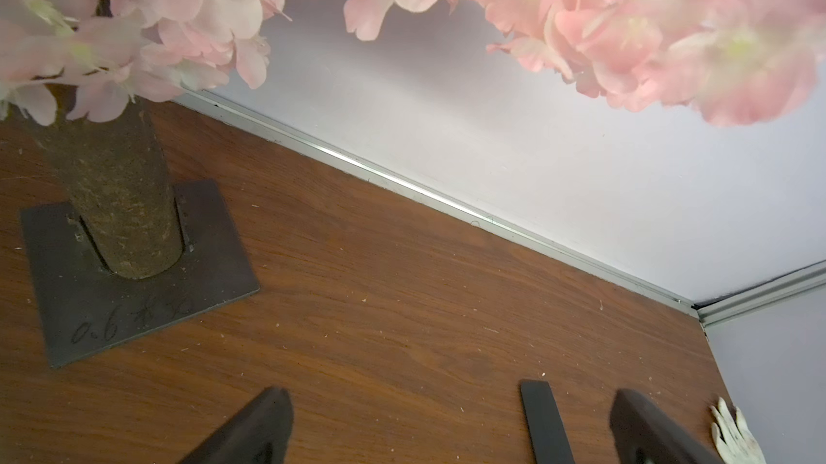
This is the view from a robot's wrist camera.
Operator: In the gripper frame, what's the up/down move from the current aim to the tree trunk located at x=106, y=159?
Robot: 2.6 cm up.
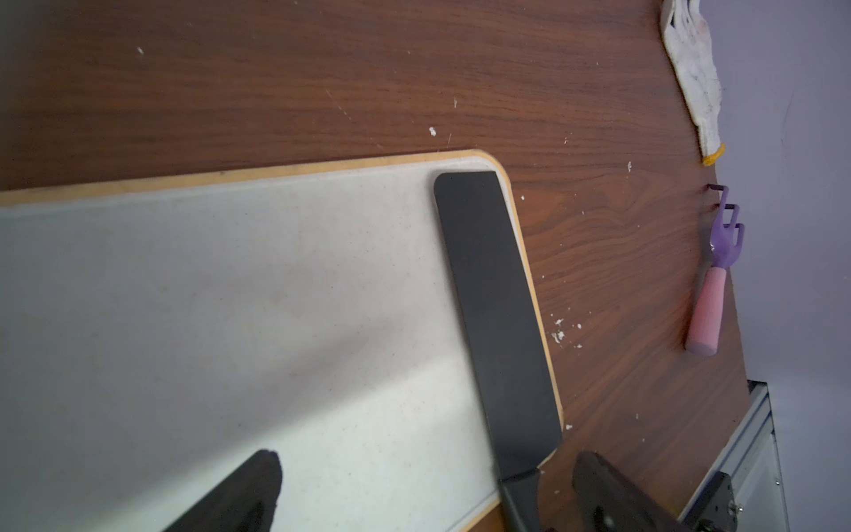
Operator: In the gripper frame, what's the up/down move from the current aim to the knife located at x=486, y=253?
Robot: 1.7 cm up.
